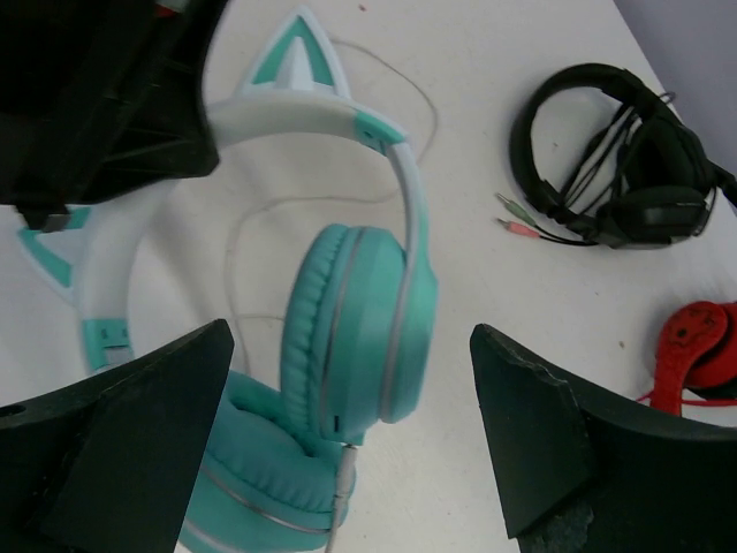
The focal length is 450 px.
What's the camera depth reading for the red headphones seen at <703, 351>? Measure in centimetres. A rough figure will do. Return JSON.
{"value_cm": 39}
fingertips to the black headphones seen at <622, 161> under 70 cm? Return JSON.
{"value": true}
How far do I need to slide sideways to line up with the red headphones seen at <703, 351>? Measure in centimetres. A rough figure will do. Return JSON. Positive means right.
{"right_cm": 29}
